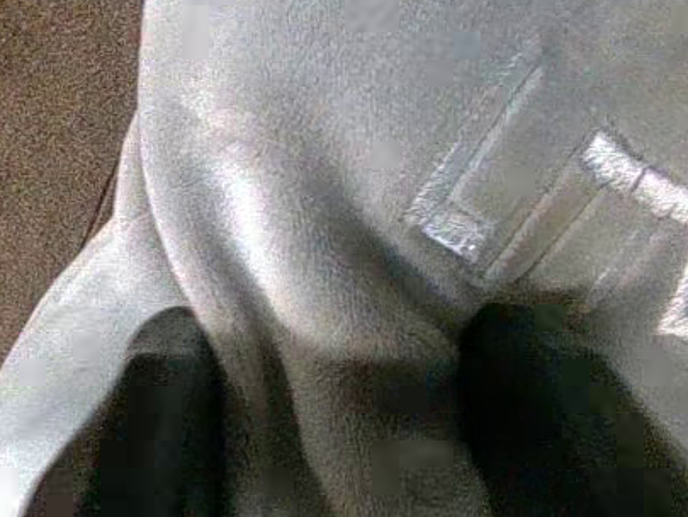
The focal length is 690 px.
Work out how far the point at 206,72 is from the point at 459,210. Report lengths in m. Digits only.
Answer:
0.038
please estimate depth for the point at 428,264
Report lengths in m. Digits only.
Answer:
0.092
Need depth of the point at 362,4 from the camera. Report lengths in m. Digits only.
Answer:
0.088
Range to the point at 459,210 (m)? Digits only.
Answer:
0.093
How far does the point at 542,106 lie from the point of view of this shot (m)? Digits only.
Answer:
0.093
